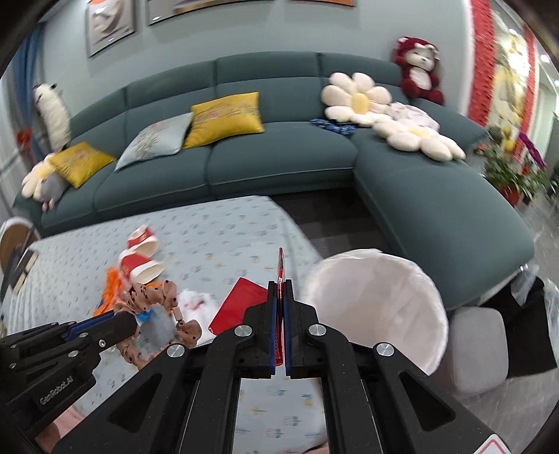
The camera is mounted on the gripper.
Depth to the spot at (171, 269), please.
41.3 centimeters

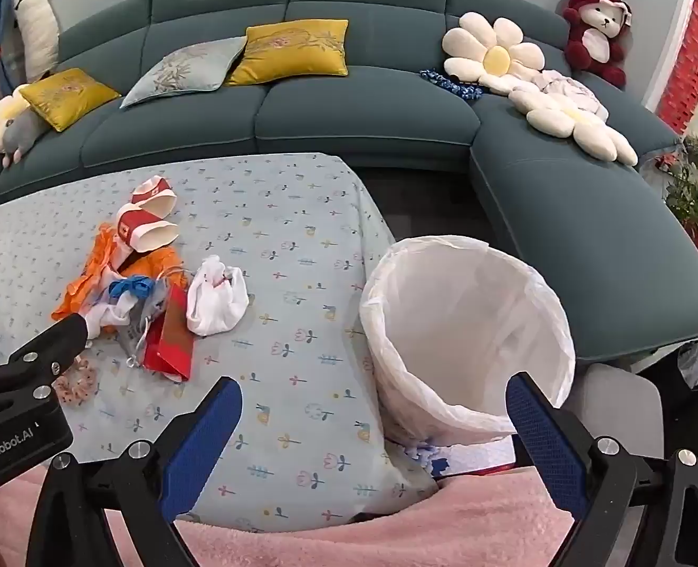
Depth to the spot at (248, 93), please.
92.7 centimeters

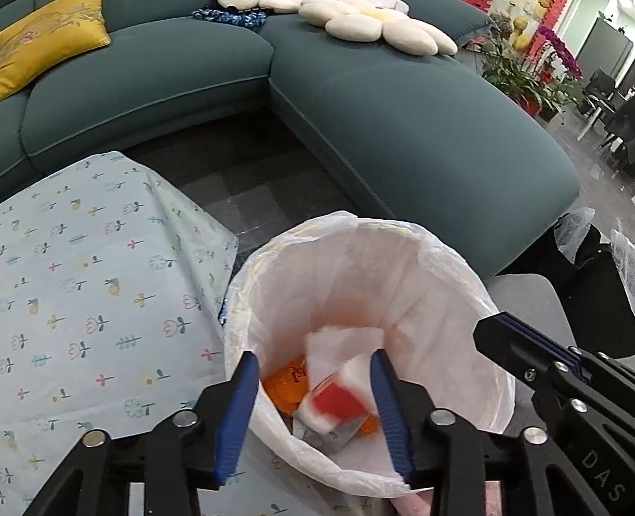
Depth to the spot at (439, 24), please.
100.0 centimeters

